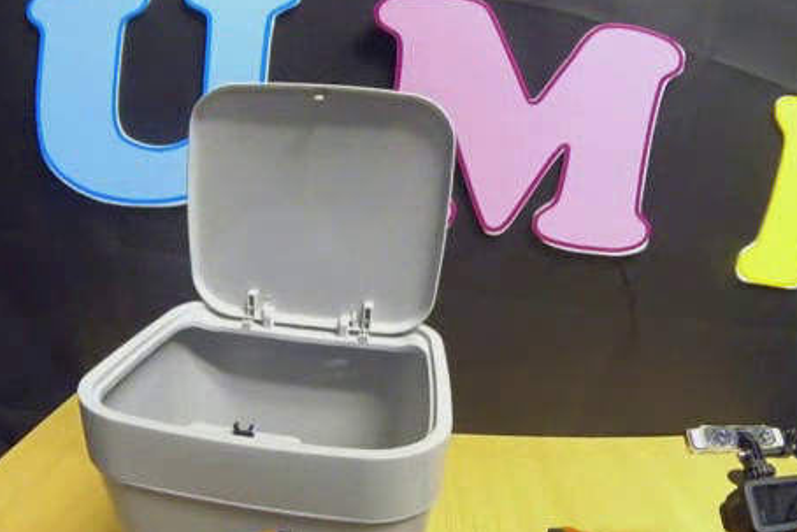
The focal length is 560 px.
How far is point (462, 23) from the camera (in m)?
0.536
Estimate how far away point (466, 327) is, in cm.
69.7
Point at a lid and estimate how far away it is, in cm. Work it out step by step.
Pixel: (318, 158)
Endpoints: (189, 192), (447, 218)
Size in the image = sqrt((447 - 189)**2 + (218 - 192)**2) = 259 px
Physical size ~ 19.4 cm
Depth = focal length * physical size / size in the image = 560 * 19.4 / 259 = 41.9 cm
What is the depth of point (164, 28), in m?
0.499
